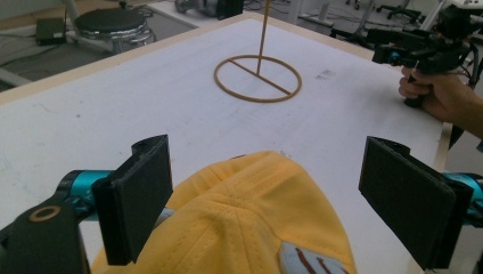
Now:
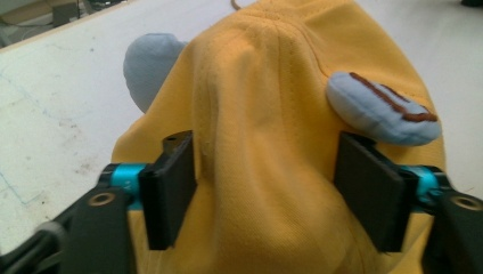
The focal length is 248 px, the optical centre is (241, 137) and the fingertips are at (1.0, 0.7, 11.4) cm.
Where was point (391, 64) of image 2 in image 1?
[324, 221]
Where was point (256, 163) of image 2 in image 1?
out of view
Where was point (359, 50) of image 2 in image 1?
[302, 211]
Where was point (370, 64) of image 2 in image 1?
[310, 222]
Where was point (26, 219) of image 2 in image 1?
out of view
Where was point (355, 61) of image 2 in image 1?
[299, 219]
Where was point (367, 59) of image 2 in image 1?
[307, 218]
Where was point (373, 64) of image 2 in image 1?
[311, 222]
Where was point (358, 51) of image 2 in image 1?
[301, 212]
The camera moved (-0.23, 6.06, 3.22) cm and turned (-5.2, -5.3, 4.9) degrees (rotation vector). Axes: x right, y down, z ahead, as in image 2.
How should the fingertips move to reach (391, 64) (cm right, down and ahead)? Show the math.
In image 1: (324, 221)
Lens distortion: small
Without the rotation = (324, 221) rotated by (5.2, 5.3, -4.9) degrees = (354, 191)
Disparity in y = 191 - 64 = 127 px
Pixels from centre = 191 - 137 = 54 px
Depth = (focal length * move down - pixels from centre * move ahead) / disparity = (248 * 6.06 - 54 * 3.22) / 127 = (1502.88 - 173.88) / 127 = 1329 / 127 = 10.5 cm
Right of the camera = (x - centre x) * depth / focal length = (391 - 241) * 10.5 / 248 = 6.4 cm
Down from the camera = (y - centre y) * depth / focal length = (64 - 137) * 10.5 / 248 = -3.1 cm
From the fingertips = (right, down, depth) - fingertips = (6.4, -3.1, 10.5) - (1.0, 0.7, 11.4) = (5.4, -3.8, -0.9) cm
Would closing now pinch that exact spot? no
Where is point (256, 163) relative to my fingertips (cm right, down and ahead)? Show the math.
In image 1: out of view, so can't triangulate
Depth: about 8.3 cm
Right of the camera = (x - centre x) * depth / focal length = (256 - 241) * 8.3 / 248 = 0.5 cm
Down from the camera = (y - centre y) * depth / focal length = (163 - 137) * 8.3 / 248 = 0.9 cm
From the fingertips = (right, down, depth) - fingertips = (0.5, 0.9, 8.3) - (1.0, 0.7, 11.4) = (-0.5, 0.2, -3.1) cm
Would closing now pinch that exact spot? maybe
